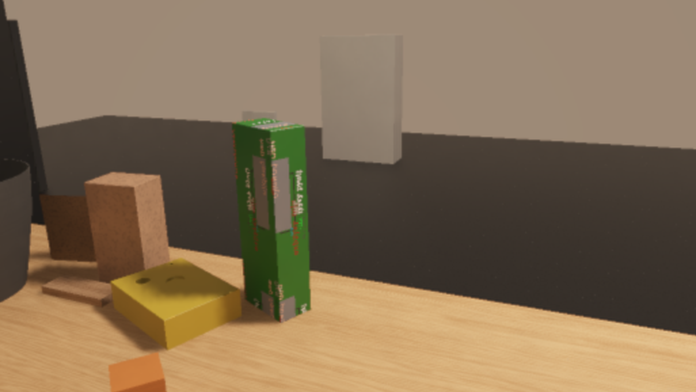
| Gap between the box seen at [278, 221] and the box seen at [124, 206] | 13cm |
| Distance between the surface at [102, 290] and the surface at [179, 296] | 13cm |
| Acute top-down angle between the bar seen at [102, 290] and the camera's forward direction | 69 degrees |
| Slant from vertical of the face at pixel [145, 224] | 1 degree |
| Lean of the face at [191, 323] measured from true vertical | 0 degrees |
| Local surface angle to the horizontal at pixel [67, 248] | 90 degrees |
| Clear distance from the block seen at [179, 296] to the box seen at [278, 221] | 2cm |
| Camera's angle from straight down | 72 degrees |
